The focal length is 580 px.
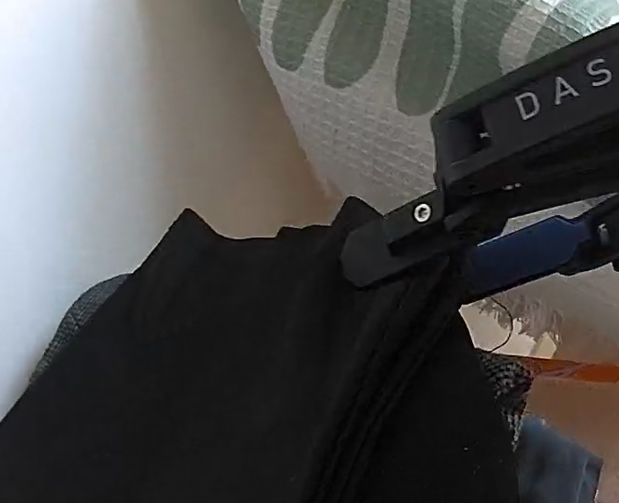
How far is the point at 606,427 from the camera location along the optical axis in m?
0.26

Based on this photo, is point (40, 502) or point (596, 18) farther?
point (596, 18)

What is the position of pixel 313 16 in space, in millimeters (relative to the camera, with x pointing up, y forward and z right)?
(150, 346, -2)

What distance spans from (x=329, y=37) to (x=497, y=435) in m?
0.28

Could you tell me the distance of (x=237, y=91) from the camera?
0.42m

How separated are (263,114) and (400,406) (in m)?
0.34

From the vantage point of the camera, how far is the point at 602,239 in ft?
0.43

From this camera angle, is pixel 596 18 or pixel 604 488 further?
pixel 596 18

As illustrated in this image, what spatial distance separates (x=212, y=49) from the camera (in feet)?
1.32

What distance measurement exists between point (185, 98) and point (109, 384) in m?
0.23

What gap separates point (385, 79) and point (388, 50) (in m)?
0.02

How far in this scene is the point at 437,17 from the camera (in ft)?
1.00

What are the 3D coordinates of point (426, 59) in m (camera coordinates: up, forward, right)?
(0.113, 0.316, 0.062)

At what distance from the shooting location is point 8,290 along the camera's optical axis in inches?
11.76

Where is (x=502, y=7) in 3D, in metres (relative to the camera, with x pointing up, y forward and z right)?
(0.138, 0.284, 0.097)

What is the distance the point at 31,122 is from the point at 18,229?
63mm

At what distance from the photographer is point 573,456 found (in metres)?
0.19

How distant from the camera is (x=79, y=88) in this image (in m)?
0.33

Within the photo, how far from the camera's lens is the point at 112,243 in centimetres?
34.7
